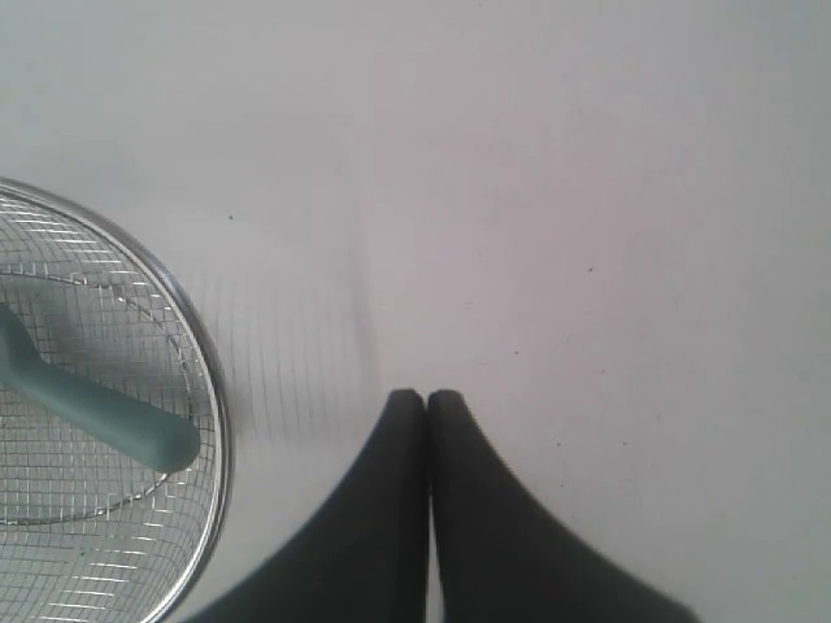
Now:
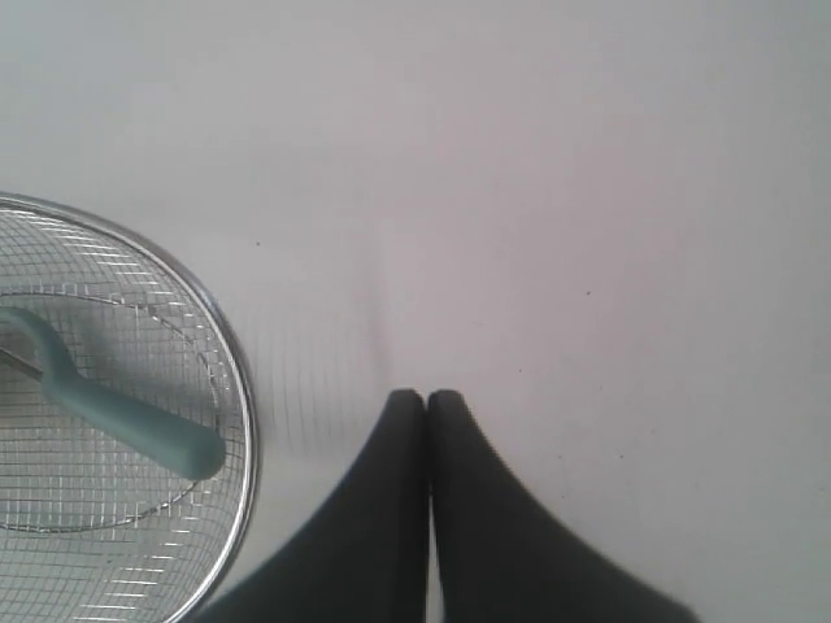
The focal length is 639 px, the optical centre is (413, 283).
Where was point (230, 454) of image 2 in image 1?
[205, 444]
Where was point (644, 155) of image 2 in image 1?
[655, 118]
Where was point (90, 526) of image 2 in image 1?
[59, 518]
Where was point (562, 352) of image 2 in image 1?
[562, 335]
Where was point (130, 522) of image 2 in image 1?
[102, 514]
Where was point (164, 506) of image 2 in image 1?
[137, 498]
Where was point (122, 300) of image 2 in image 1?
[84, 280]
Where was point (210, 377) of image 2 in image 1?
[182, 361]
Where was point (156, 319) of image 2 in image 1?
[122, 300]
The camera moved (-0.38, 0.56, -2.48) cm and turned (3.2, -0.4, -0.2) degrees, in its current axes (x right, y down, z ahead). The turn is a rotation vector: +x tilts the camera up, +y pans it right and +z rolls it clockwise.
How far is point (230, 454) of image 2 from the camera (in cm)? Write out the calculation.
Same point in image 1: (205, 444)
Lens distortion: small
Corrected for the turn = (205, 444) rotated by (-3.2, 0.4, 0.2) degrees = (206, 481)
Disparity in y = 481 - 454 = 27 px
Pixels from centre = 481 - 283 = 198 px
Depth = (focal length * move down - pixels from centre * move ahead) / disparity = (639 * 0.56 - 198 * (-2.48)) / 27 = (357.84 - (-491.04)) / 27 = 848.88 / 27 = 31.4 cm
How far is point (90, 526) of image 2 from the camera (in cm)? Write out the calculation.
Same point in image 1: (59, 518)
Lens distortion: small
Corrected for the turn = (59, 518) rotated by (-3.2, 0.4, 0.2) degrees = (56, 557)
Disparity in x = 56 - 90 = -34 px
Pixels from centre = 56 - 413 = -357 px
Depth = (focal length * move right - pixels from centre * move ahead) / disparity = (639 * (-0.38) - (-357) * (-2.48)) / (-34) = (-242.82 - 885.36) / (-34) = -1128.18 / (-34) = 33.2 cm
